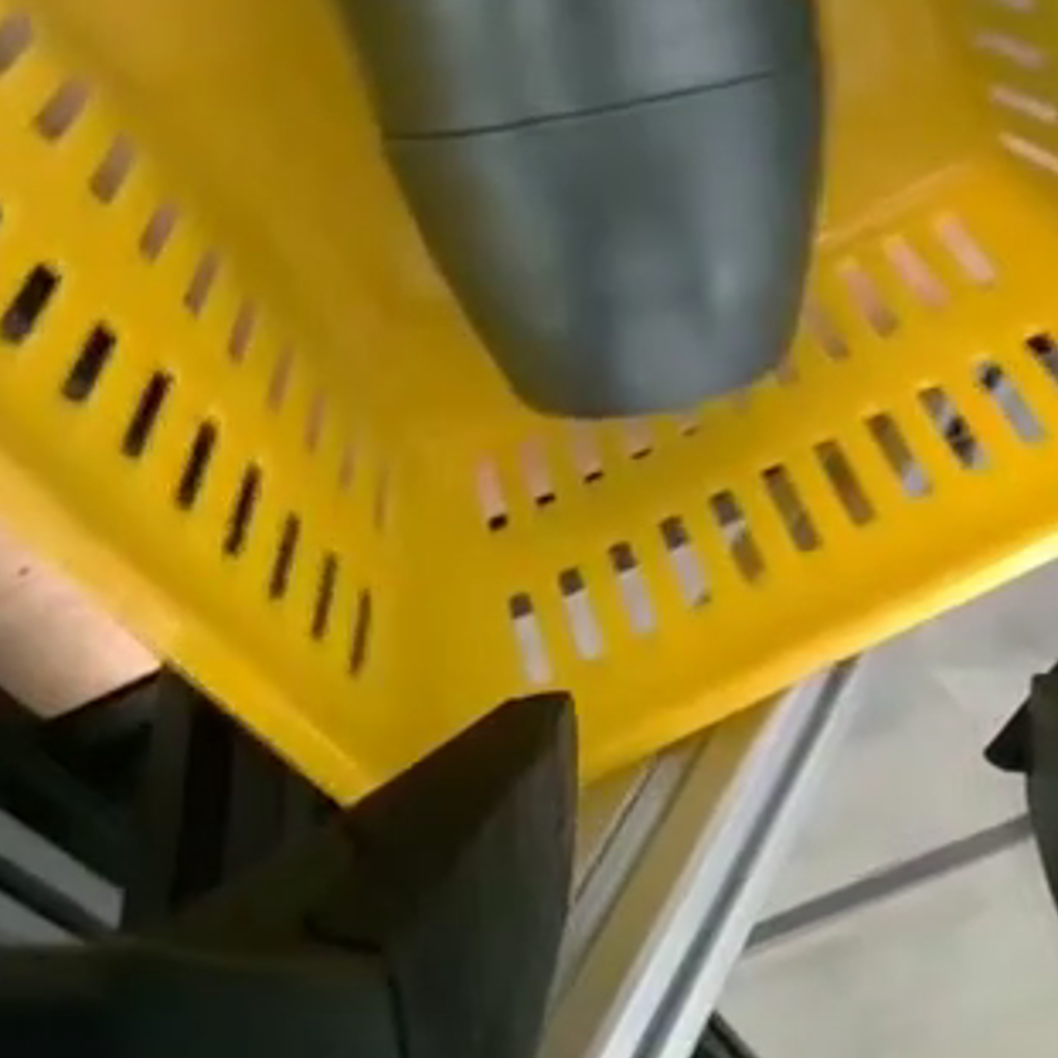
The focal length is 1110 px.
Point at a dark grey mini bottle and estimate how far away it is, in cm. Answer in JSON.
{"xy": [583, 134], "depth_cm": 8.5}
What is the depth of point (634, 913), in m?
0.11
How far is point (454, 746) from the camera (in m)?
0.09
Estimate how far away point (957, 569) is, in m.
0.11
